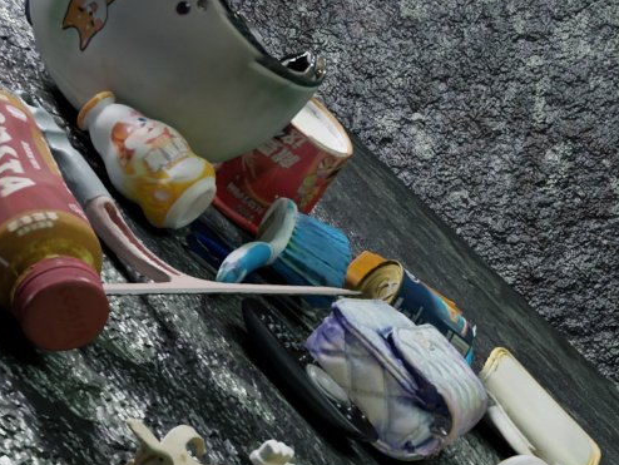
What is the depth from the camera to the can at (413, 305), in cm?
112.3
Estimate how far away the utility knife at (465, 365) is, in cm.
121.0
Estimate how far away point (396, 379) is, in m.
0.86
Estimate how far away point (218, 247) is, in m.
0.93
